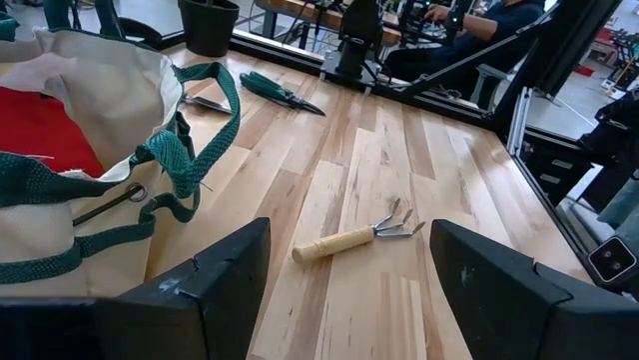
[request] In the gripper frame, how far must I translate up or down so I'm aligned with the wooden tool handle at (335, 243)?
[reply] Around 10.7 centimetres down, I think.
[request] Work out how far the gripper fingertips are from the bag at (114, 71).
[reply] It measures 23.4 centimetres.
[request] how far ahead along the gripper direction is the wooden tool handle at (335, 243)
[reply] 17.9 centimetres forward.
